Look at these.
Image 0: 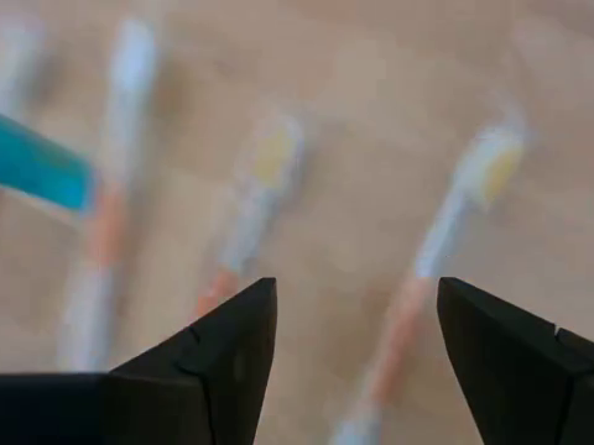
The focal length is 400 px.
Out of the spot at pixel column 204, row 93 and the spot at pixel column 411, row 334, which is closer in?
The spot at pixel column 411, row 334, it seems.
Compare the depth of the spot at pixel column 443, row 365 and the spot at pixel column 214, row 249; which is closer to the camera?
The spot at pixel column 443, row 365, by the look of it.
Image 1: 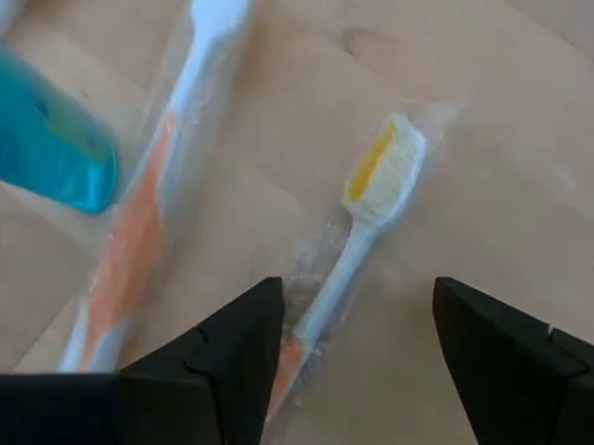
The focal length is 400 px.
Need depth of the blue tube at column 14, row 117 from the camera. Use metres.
I'd say 0.077 m.
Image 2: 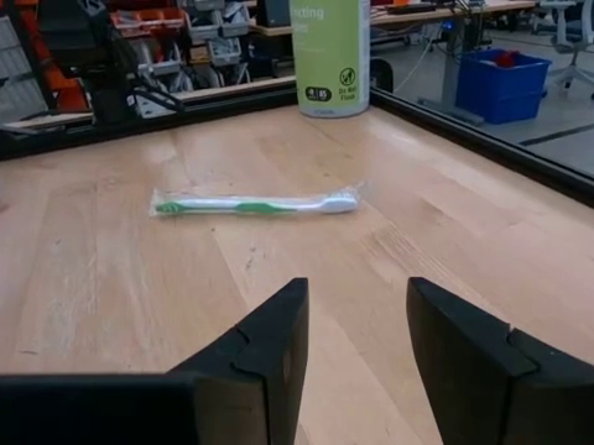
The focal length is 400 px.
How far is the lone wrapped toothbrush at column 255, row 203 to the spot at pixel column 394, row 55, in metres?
Looks like 4.246 m.
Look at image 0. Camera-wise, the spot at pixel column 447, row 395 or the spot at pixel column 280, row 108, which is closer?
The spot at pixel column 447, row 395 sits closer.
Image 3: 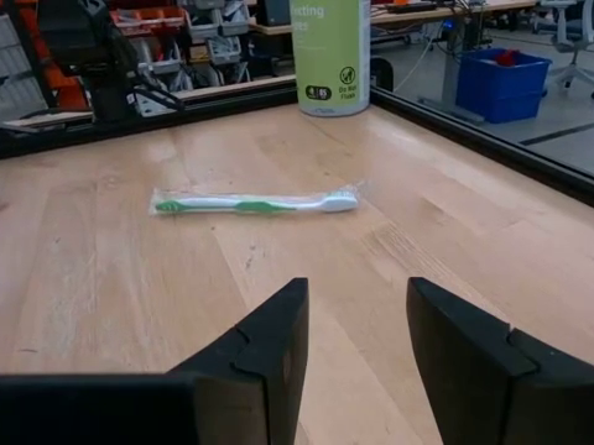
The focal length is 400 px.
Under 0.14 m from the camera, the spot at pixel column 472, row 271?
no
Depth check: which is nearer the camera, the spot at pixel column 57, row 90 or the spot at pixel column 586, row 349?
The spot at pixel column 586, row 349 sits closer.
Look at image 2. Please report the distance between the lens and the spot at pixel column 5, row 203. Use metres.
I'd say 0.425 m.
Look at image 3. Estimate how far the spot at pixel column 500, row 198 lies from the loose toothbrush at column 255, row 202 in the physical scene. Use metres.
Looks like 0.224 m.
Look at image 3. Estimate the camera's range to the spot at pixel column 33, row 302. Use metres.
The spot at pixel column 33, row 302 sits about 0.290 m away.
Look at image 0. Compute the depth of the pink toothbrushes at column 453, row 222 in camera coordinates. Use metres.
0.160 m, roughly.
